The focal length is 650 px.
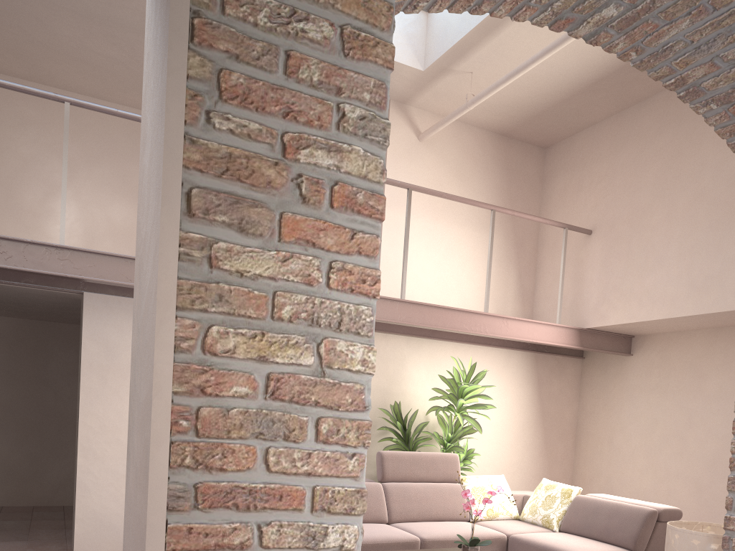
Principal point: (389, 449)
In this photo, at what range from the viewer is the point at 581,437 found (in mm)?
7441

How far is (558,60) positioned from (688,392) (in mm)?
3156

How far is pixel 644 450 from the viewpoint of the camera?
6.64 meters

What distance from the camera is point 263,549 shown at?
1.31 metres

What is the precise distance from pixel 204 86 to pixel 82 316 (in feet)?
13.8

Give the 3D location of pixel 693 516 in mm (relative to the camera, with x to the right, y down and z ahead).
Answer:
(2859, 629, 6116)

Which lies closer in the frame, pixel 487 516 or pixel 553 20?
pixel 553 20

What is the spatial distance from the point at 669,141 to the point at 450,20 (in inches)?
84.3

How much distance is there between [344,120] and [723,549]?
218cm

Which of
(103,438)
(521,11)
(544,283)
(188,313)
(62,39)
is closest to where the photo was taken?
(188,313)

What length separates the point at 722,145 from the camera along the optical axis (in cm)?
522

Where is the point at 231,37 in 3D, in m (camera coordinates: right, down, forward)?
(-0.29, -0.76, 1.20)

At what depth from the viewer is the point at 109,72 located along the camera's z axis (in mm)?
6061

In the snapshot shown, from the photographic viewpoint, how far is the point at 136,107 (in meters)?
6.76

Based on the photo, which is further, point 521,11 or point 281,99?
point 521,11

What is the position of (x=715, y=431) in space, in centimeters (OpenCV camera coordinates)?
(298, -16, 595)

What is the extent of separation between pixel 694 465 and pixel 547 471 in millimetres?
1644

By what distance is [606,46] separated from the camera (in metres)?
2.10

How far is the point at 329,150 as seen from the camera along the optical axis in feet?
4.29

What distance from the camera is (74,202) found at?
6578mm

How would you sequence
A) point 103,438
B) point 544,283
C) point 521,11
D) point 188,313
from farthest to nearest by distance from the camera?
point 544,283 → point 103,438 → point 521,11 → point 188,313

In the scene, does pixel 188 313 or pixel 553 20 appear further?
pixel 553 20

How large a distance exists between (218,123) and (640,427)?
20.4ft
